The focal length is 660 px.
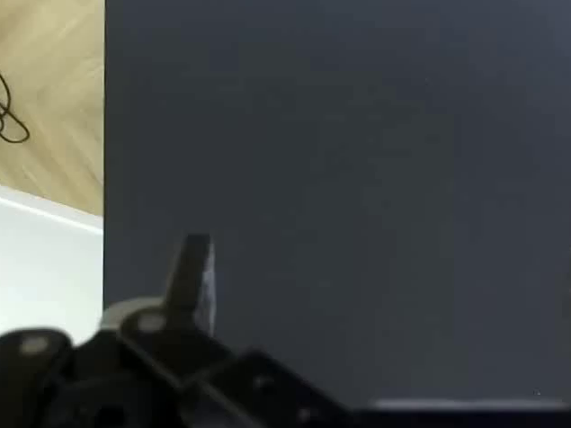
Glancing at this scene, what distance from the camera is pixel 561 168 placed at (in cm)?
64.6

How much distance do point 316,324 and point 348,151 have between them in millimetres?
240

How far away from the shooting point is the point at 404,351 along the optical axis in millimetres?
808

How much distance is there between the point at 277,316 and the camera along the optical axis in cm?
83.5

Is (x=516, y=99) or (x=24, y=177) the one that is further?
(x=24, y=177)

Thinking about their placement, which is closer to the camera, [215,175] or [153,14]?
[153,14]

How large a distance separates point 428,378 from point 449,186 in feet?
0.860

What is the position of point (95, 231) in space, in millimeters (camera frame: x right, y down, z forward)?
(-538, 49, 1863)

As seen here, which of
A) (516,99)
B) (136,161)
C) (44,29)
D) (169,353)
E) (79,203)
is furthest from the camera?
(79,203)

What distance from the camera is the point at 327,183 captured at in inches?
28.54

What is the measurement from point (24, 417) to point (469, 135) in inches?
24.15

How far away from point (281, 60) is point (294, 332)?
35.0cm

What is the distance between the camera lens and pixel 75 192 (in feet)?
6.187

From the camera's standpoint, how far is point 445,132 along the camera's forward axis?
66.1 cm

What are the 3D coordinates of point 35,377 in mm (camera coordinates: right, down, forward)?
(-38, 25, 100)

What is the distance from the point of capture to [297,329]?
835mm

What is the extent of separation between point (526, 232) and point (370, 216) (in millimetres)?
161

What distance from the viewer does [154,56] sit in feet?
2.317

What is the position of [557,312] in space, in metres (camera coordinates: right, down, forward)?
(0.292, 0.106, 0.725)

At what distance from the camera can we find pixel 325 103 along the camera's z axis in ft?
2.231

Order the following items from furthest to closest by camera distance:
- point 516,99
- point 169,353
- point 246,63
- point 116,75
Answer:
point 116,75 > point 246,63 > point 516,99 > point 169,353

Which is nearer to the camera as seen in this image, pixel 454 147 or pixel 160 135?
pixel 454 147

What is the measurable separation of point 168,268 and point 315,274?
194 millimetres
